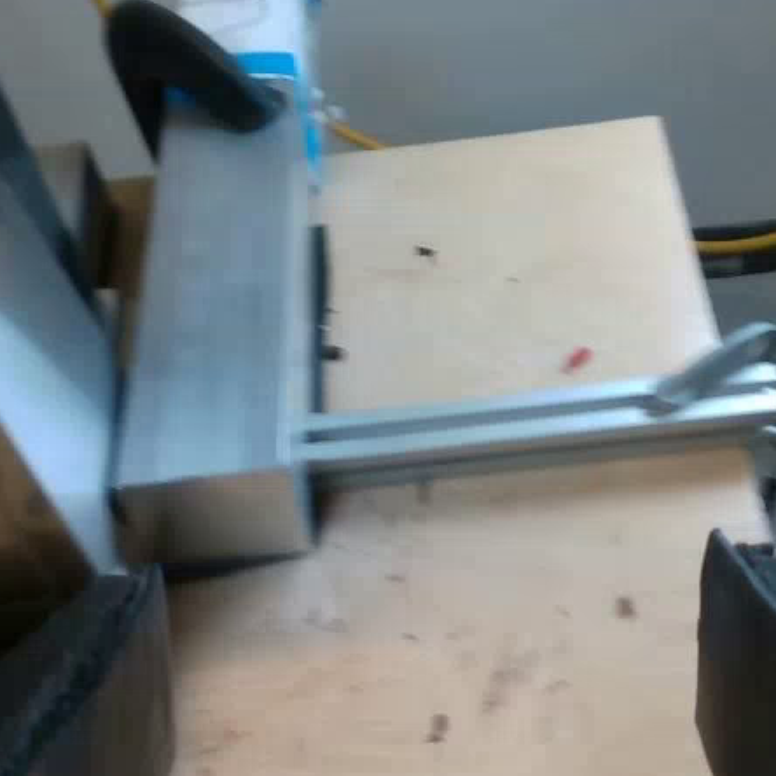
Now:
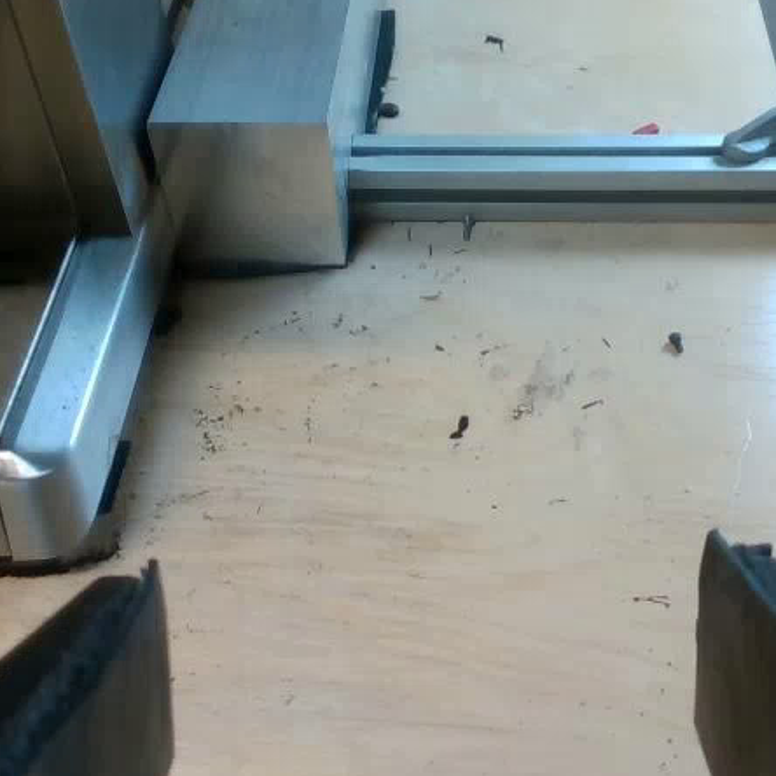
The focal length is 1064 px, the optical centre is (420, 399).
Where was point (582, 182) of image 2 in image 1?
[524, 443]
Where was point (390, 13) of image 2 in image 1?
[321, 230]
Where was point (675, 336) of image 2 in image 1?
[624, 599]
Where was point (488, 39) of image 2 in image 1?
[419, 251]
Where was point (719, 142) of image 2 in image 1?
[648, 388]
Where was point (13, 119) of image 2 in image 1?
out of view
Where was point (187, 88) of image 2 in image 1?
[143, 431]
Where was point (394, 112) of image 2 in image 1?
[338, 355]
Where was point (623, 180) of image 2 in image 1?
[561, 438]
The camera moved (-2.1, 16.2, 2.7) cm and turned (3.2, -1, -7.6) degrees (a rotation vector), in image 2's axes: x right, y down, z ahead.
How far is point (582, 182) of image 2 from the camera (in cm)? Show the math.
Match in image 1: (524, 443)
Lens distortion: small
Corrected for the turn = (524, 443) rotated by (-3.2, 1, 7.6) degrees = (532, 517)
Disparity in y = 517 − 182 = 335 px
Pixels from centre = 517 − 399 = 118 px
Depth = (focal length × move down − pixels from centre × move ahead) / disparity = (1064 × 16.2 − 118 × 2.7) / 335 = (17236.8 − 318.6) / 335 = 16918.2 / 335 = 50.5 cm
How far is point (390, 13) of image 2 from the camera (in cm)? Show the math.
Match in image 1: (321, 230)
Lens distortion: small
Corrected for the turn = (321, 230) rotated by (-3.2, 1, 7.6) degrees = (359, 280)
Disparity in y = 280 − 13 = 267 px
Pixels from centre = 280 − 399 = -119 px
Depth = (focal length × move down − pixels from centre × move ahead) / disparity = (1064 × 16.2 − (-119) × 2.7) / 267 = (17236.8 − (-321.3)) / 267 = 17558.1 / 267 = 65.8 cm
